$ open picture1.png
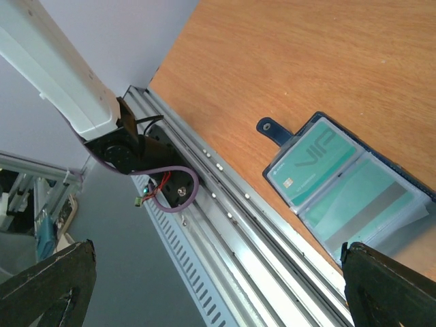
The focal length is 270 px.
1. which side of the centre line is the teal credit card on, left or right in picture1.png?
right
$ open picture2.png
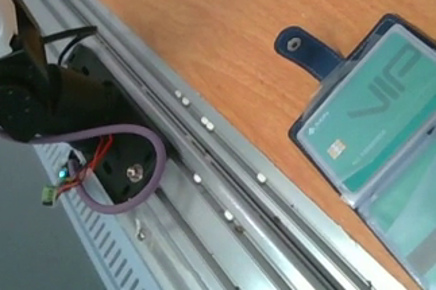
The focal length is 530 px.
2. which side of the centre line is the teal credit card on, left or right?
right
